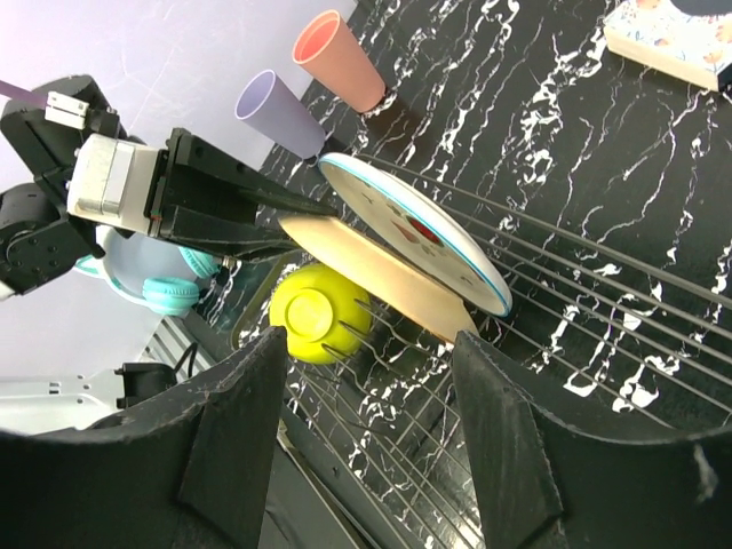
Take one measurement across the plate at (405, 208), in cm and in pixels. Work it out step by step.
True span: about 17.7 cm
Edges: (327, 153), (510, 305)
Apparent span = sqrt((510 - 327)^2 + (305 - 153)^2) = 238 px
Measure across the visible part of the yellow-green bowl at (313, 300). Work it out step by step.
True span: about 10.0 cm
Edges: (276, 290), (359, 341)
Apparent span = sqrt((359 - 276)^2 + (341 - 290)^2) = 97 px
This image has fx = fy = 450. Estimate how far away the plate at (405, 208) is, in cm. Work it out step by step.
Distance from the camera = focal length * true span / apparent span = 450 * 17.7 / 238 = 33.5 cm
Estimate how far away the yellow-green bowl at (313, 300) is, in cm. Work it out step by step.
Distance from the camera = focal length * true span / apparent span = 450 * 10.0 / 97 = 46.4 cm
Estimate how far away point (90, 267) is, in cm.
71.0
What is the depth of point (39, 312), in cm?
70.7
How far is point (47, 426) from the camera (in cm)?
45.1
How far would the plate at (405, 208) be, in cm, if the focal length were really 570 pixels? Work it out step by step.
Distance from the camera = focal length * true span / apparent span = 570 * 17.7 / 238 = 42.4 cm
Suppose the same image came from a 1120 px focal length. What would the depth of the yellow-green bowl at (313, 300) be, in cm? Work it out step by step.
Distance from the camera = focal length * true span / apparent span = 1120 * 10.0 / 97 = 115.5 cm
